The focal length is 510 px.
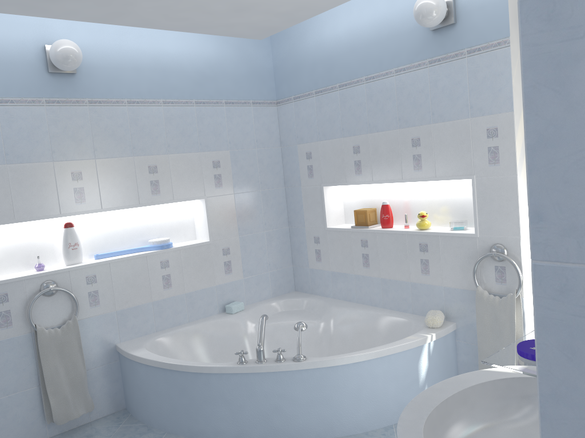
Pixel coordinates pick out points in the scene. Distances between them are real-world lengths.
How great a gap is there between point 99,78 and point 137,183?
71cm

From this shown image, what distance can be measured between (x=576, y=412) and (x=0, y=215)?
10.0 feet

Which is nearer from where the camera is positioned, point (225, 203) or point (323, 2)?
point (323, 2)

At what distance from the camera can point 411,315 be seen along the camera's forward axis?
3.34 metres

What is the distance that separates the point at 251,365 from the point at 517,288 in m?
1.51

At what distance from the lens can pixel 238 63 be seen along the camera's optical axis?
3908mm

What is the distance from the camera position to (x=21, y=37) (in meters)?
2.96

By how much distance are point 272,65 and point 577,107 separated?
373cm

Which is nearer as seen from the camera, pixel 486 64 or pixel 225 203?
pixel 486 64

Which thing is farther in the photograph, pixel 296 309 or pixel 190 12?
pixel 296 309

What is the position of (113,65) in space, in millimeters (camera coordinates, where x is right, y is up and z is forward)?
(-1167, 999, 3301)

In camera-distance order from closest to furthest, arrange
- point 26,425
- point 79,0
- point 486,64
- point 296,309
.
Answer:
point 79,0
point 486,64
point 26,425
point 296,309

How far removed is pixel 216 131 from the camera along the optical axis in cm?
380

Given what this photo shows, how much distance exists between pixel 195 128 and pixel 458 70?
1.85 meters

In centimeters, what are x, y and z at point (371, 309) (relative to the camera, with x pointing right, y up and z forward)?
(56, -64, 356)

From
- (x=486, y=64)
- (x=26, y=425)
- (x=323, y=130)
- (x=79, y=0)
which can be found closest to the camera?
(x=79, y=0)

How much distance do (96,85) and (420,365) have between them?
2633mm

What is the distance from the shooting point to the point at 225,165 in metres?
3.85

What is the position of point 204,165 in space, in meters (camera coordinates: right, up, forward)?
(-0.65, 0.39, 3.74)

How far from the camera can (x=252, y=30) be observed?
130 inches

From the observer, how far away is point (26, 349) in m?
3.00

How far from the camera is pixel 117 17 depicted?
2776mm

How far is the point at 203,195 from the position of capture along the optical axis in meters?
3.73
